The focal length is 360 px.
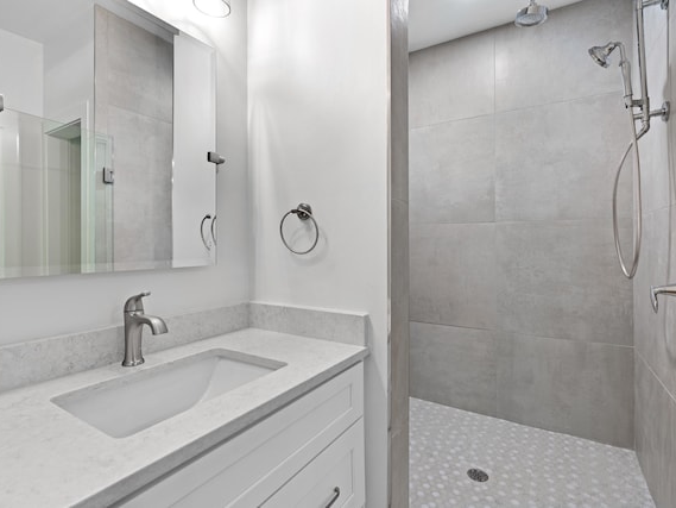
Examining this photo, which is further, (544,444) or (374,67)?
(544,444)

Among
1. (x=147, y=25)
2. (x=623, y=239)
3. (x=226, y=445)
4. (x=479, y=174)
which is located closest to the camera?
(x=226, y=445)

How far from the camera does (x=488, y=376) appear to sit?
2301mm

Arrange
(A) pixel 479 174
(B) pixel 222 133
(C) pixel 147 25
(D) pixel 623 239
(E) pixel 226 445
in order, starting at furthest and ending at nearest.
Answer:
(A) pixel 479 174 → (D) pixel 623 239 → (B) pixel 222 133 → (C) pixel 147 25 → (E) pixel 226 445

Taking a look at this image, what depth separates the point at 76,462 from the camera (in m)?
0.58

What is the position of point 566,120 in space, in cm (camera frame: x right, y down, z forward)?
(130, -76, 202)

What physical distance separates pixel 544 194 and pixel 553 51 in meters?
0.82

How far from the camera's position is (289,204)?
1404 mm

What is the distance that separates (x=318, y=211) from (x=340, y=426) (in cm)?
72

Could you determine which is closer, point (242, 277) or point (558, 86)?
point (242, 277)

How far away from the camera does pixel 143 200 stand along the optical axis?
3.85 ft

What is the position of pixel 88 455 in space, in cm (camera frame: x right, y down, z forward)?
(-41, 33, 60)

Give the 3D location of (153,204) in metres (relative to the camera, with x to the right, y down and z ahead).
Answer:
(-0.61, -0.17, 1.21)

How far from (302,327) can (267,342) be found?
5.4 inches

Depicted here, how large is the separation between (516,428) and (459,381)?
0.41m

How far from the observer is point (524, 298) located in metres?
2.16

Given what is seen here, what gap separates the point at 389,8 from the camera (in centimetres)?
117

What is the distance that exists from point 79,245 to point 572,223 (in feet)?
7.49

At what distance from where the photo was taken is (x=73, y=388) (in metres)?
0.88

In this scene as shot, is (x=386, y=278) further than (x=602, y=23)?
No

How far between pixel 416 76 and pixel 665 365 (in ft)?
7.09

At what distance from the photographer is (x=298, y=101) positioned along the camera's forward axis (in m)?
1.37

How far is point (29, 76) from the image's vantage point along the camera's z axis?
93 centimetres
